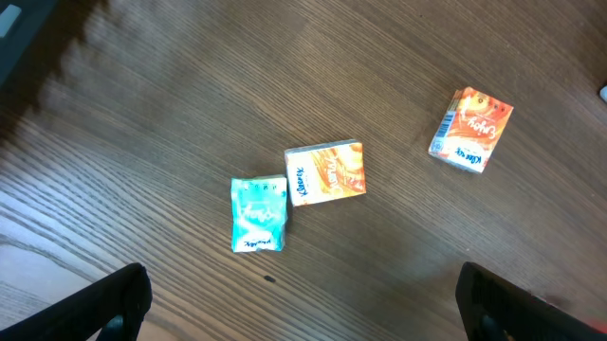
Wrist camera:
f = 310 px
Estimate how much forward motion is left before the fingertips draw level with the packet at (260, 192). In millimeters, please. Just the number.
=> 168
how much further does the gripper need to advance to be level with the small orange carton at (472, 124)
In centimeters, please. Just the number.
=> 21.8
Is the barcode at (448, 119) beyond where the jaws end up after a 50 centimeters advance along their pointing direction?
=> no
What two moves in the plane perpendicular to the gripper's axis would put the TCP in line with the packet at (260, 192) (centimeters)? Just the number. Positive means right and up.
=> -3.9, -6.6
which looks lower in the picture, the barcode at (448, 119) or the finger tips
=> the finger tips
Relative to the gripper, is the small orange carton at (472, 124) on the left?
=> no
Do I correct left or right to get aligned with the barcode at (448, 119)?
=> right
